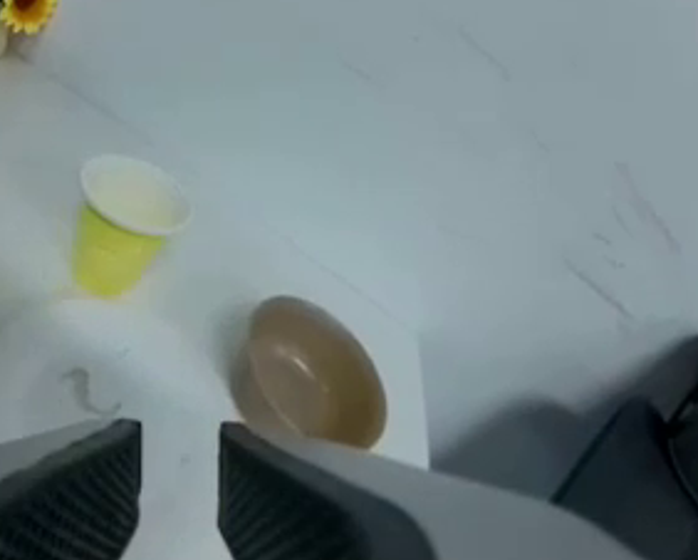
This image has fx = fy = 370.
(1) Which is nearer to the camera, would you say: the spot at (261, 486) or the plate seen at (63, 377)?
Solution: the spot at (261, 486)
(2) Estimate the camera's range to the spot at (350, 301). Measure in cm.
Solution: around 45.5 cm
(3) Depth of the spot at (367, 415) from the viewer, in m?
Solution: around 0.284 m
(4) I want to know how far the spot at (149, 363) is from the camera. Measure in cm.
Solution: around 20.5 cm
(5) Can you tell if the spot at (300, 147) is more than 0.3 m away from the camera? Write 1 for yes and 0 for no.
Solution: 1
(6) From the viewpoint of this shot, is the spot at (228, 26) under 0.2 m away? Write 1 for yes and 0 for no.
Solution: 0
